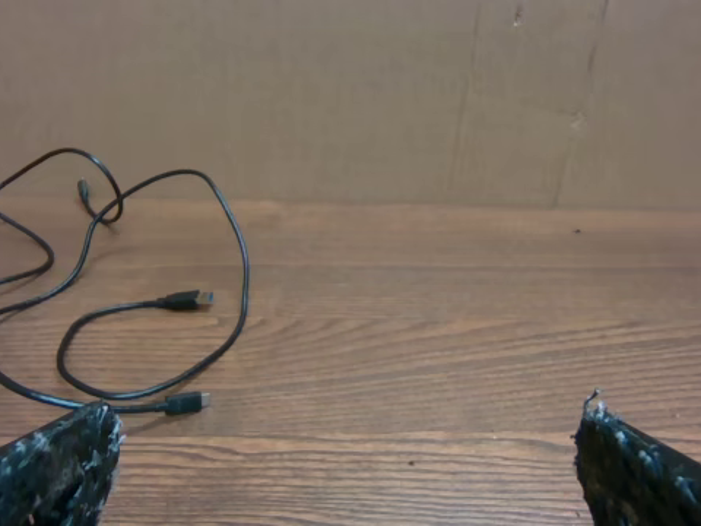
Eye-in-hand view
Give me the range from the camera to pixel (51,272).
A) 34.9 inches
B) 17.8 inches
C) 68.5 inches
B
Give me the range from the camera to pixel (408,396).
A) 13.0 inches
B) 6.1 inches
A
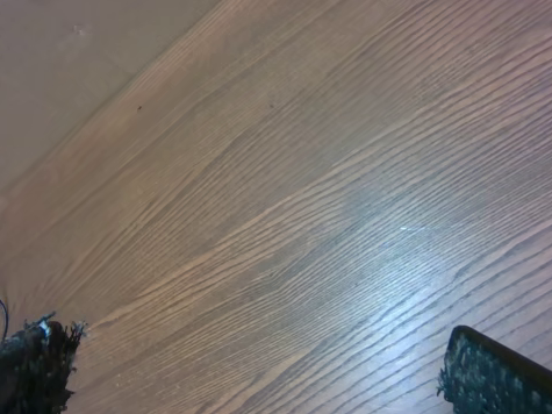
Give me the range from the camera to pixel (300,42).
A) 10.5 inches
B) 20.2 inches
B
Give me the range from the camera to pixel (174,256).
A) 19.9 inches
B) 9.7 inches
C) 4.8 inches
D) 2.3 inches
A
